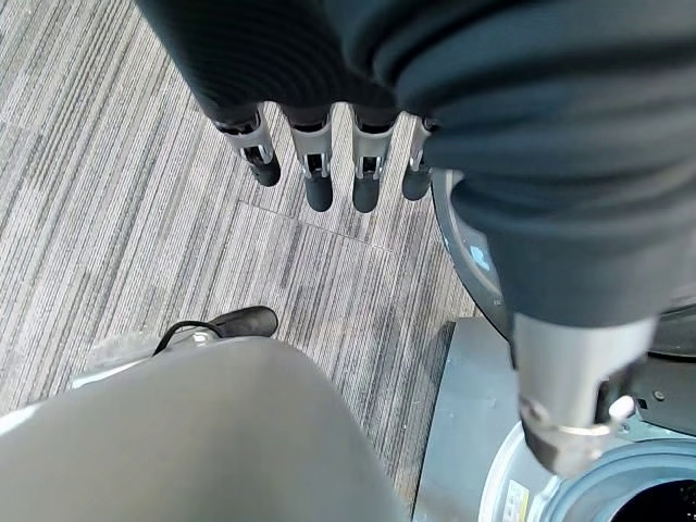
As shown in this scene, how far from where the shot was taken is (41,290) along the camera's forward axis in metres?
0.503

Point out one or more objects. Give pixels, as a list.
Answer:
- floor (99,196)

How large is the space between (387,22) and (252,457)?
0.513 feet

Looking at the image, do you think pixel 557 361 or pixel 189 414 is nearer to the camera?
pixel 557 361

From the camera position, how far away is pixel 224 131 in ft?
0.403

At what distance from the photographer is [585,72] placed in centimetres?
4.5

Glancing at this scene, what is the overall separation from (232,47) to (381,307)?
57.7 cm

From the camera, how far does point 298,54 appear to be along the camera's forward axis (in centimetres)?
7.1

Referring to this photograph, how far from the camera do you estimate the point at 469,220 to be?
0.232 ft

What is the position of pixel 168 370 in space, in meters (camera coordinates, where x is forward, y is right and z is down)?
(0.172, -0.096, 0.046)

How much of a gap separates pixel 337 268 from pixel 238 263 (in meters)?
0.171

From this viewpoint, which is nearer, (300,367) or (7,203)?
(300,367)

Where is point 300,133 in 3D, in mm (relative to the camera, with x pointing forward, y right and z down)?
(127, -21, -55)

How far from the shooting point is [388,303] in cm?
63.9

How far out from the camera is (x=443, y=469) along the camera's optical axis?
1.775ft

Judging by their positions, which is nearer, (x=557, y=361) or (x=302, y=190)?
(x=557, y=361)

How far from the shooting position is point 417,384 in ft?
2.097

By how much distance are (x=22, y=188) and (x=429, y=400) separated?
2.444 ft
